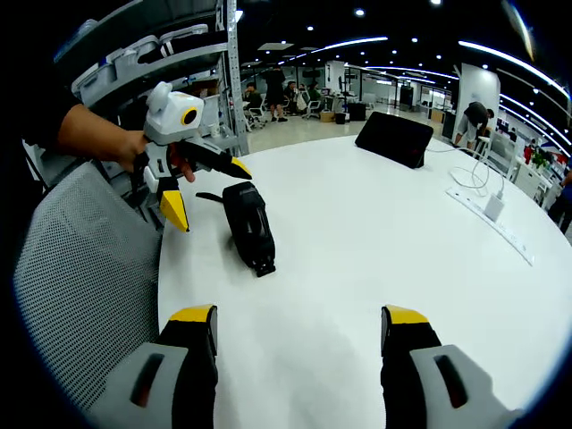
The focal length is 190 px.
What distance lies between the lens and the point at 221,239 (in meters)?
0.269

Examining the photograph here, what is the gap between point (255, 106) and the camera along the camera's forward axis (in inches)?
146.55

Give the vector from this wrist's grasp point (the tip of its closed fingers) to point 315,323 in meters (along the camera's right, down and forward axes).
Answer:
(0.018, 0.041, 0.042)

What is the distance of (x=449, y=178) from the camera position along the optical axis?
396 millimetres

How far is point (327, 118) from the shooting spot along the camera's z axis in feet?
13.625

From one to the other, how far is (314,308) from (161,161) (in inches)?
9.82

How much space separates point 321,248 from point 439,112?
647.0cm

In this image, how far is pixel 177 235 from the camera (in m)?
0.282

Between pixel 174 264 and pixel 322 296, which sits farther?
pixel 174 264

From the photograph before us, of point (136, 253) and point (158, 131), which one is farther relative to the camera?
point (136, 253)

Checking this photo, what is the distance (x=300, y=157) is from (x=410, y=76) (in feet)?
22.627

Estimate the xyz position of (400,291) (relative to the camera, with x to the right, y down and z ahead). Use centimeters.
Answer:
(12.4, 8.3, 18.2)

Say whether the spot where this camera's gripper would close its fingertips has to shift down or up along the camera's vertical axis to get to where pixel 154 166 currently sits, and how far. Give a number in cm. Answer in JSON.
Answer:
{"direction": "up", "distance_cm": 12.5}

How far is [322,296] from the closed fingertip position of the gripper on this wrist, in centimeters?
7.4

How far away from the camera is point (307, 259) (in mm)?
232

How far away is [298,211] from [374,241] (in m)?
0.130

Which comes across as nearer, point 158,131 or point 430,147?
point 158,131

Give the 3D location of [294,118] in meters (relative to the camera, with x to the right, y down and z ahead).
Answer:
(0.032, -2.756, 4.652)

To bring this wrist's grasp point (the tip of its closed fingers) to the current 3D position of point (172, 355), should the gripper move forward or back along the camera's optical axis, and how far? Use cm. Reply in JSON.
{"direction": "back", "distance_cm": 7.6}

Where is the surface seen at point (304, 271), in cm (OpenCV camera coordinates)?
(1.3, 6.1, 21.9)

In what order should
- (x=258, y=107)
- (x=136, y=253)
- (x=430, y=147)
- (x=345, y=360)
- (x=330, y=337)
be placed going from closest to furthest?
(x=345, y=360), (x=330, y=337), (x=136, y=253), (x=430, y=147), (x=258, y=107)

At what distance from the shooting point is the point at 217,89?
963 millimetres

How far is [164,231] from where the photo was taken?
11.54 inches

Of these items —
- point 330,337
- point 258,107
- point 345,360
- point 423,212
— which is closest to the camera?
point 345,360

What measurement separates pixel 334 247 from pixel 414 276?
114 mm

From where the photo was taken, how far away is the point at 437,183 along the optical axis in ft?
1.219

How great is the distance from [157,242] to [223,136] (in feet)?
2.944
